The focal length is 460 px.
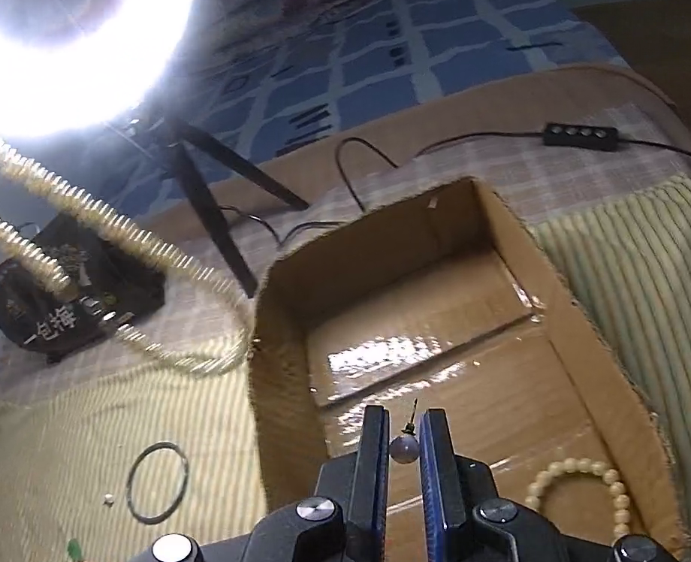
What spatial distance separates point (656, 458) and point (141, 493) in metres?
0.363

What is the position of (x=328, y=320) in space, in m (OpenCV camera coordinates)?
(-0.013, 0.029, 0.346)

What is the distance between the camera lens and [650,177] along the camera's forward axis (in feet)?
1.000

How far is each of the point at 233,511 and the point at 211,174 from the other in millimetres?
501

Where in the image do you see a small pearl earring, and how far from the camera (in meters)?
(404, 446), 0.121 meters

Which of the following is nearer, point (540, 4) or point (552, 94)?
point (552, 94)

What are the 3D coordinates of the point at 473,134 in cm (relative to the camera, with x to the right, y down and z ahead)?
(12.3, -14.5, 42.6)

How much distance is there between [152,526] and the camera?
0.995 ft

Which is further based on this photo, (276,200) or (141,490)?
(276,200)

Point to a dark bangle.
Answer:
(158, 482)

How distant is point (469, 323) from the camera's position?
0.958ft

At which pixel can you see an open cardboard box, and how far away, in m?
(580, 317), 0.201 m

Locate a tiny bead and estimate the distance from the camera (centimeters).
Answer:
[109, 499], 33.9 centimeters

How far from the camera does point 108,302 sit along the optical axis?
457mm

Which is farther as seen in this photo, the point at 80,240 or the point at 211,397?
the point at 80,240

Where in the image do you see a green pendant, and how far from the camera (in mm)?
(75, 550), 318 mm

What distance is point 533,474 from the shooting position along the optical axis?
0.215 metres

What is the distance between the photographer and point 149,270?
484 mm

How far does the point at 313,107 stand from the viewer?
0.676 metres

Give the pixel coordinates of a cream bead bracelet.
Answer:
(580,490)

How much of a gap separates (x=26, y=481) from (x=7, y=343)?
1.109ft

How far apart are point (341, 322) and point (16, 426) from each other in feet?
1.561

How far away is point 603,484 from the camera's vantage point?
191 mm
